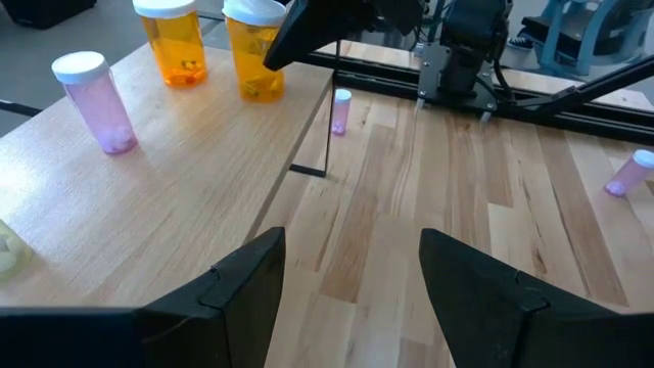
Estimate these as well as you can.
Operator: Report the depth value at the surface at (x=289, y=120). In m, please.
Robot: 0.261
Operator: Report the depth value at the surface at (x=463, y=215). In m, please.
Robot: 0.396
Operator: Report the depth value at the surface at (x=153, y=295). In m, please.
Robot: 0.160
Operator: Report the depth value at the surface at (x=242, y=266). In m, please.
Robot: 0.075
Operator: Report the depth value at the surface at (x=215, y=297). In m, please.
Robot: 0.061
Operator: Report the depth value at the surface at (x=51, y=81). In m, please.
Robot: 1.997
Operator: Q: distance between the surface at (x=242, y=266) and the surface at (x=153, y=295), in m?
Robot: 0.112
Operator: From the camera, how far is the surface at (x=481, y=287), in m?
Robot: 0.073
